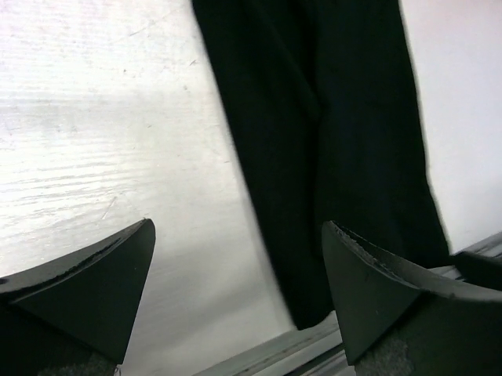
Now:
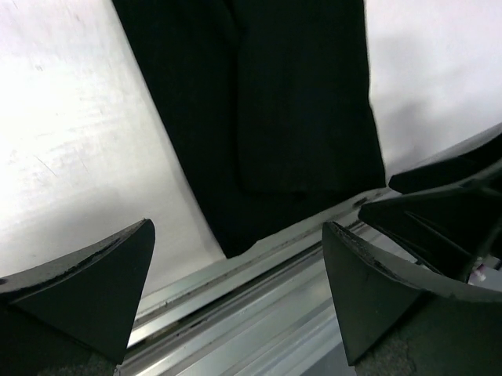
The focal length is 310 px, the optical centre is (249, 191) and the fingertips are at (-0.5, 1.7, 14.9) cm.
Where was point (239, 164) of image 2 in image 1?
[315, 230]
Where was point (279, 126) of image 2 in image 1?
[351, 195]
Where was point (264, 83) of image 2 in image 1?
[338, 154]
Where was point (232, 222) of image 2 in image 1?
[305, 289]
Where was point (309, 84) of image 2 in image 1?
[374, 159]
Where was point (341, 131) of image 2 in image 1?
[404, 206]
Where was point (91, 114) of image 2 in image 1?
[184, 170]
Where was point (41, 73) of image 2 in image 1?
[150, 130]
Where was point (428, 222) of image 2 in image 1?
out of view
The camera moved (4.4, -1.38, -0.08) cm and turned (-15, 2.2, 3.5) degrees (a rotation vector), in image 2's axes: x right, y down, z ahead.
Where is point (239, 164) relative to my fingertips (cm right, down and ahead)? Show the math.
In image 1: (315, 230)
Lens distortion: small
With the camera's turn undone = (315, 230) rotated by (15, -2.2, -3.5) degrees = (303, 145)
Shift in x = 303 - 239 = 64 px
Pixels from centre = 303 - 249 = 54 px
Depth = (focal length × move right - pixels from centre × move ahead) / shift = (310 × 4.4 - 54 × (-0.08)) / 64 = (1364 - (-4.32)) / 64 = 1368.32 / 64 = 21.4 cm
Right of the camera = (x - centre x) × depth / focal length = (239 - 249) × 21.4 / 310 = -0.7 cm
Down from the camera = (y - centre y) × depth / focal length = (164 - 191) × 21.4 / 310 = -1.9 cm
From the fingertips = (right, down, depth) - fingertips = (-0.7, -1.9, 21.4) - (-0.5, 1.7, 14.9) = (-0.2, -3.6, 6.5) cm
Is that point where the fingertips would close? no
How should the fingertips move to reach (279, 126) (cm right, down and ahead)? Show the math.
In image 1: (351, 195)
Lens distortion: small
With the camera's turn undone = (351, 195) rotated by (15, -2.2, -3.5) degrees = (339, 107)
Shift in x = 339 - 279 = 60 px
Pixels from centre = 339 - 249 = 90 px
Depth = (focal length × move right - pixels from centre × move ahead) / shift = (310 × 4.4 - 90 × (-0.08)) / 60 = (1364 - (-7.2)) / 60 = 1371.2 / 60 = 22.9 cm
Right of the camera = (x - centre x) × depth / focal length = (279 - 249) × 22.9 / 310 = 2.2 cm
Down from the camera = (y - centre y) × depth / focal length = (126 - 191) × 22.9 / 310 = -4.8 cm
From the fingertips = (right, down, depth) - fingertips = (2.2, -4.8, 22.9) - (-0.5, 1.7, 14.9) = (2.7, -6.5, 8.0) cm
Is that point where the fingertips would close? no
